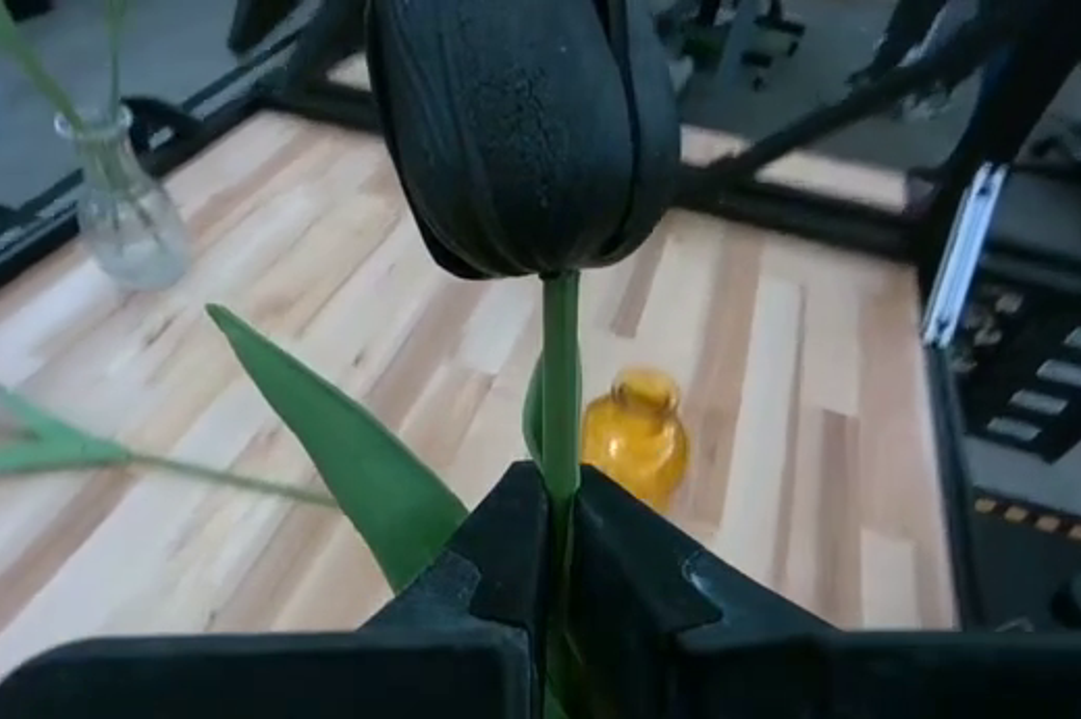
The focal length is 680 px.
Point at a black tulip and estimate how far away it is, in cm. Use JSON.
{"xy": [520, 84], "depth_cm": 8.1}
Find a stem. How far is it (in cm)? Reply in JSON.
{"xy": [156, 460], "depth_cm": 43.4}
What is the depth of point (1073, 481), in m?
1.540
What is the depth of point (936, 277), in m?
0.587
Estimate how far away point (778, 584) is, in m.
0.404
